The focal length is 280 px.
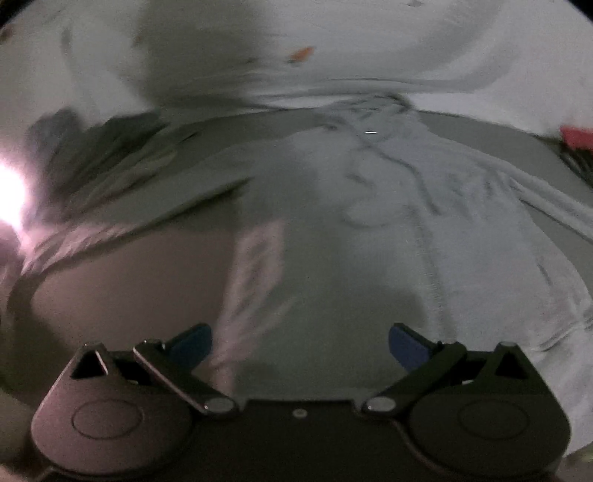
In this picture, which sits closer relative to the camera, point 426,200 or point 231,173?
point 426,200

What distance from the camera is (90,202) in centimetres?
40.5

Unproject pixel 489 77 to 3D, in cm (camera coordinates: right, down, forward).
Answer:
(47.2, -45.7, 47.2)

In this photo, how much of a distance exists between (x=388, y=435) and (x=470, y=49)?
76.4 cm

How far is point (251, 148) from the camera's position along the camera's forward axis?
431 mm

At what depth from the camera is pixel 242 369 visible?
6.89 inches

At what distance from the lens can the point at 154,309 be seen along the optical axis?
222 mm

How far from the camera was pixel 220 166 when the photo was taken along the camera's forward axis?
405mm

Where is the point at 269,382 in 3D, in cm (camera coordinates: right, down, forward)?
(-2.2, 8.2, 16.7)

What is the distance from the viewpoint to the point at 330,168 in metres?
0.36

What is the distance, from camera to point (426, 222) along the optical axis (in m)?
0.27

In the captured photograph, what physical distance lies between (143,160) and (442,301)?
56.7cm

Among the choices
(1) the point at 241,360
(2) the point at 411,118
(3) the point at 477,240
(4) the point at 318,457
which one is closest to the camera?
(4) the point at 318,457

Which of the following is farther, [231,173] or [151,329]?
[231,173]

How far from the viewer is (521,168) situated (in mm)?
371

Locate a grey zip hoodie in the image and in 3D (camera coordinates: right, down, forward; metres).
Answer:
(426, 230), at (0.124, -0.027, 0.258)

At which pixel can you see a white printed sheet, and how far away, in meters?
(334, 56), 0.501 meters

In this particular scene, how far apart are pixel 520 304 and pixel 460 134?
439 millimetres

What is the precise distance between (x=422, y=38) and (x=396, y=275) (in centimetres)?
58.9
